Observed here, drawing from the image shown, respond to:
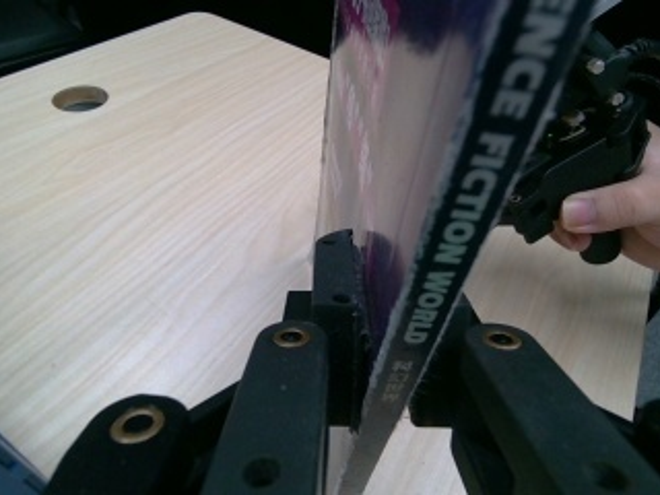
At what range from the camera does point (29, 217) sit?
1.060ft

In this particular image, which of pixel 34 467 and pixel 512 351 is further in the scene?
pixel 34 467

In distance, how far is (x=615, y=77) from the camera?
19.9 centimetres

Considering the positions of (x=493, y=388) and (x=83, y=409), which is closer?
(x=493, y=388)

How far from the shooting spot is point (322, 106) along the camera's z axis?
47.3 cm

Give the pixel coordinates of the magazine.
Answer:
(434, 196)

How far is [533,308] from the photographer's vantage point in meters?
0.315

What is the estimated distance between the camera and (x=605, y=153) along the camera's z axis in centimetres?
21.0

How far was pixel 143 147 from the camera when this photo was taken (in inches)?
15.44

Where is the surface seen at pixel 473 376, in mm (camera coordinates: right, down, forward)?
(22, 20, 68)

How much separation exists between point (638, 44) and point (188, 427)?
0.780ft

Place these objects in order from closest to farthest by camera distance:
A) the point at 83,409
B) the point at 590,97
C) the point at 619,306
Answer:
the point at 590,97
the point at 83,409
the point at 619,306

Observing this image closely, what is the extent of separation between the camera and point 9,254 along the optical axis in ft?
0.981

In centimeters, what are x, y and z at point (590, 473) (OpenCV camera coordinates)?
(2.8, 2.4, 4.7)

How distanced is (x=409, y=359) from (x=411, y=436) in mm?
204

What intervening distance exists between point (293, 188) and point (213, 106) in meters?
0.146

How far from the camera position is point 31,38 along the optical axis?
0.935 m

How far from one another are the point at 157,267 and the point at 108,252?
3.7 cm
